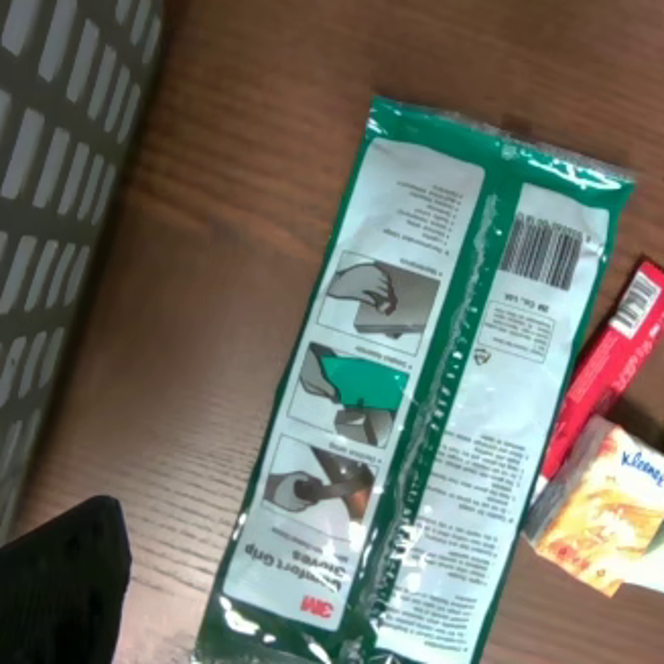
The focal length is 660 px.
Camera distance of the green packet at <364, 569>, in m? 0.319 m.
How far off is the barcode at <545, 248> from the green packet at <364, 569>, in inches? 7.1 in.
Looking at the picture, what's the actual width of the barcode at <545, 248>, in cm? 3.4 cm.
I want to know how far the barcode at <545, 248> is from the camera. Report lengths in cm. 32.8 cm.
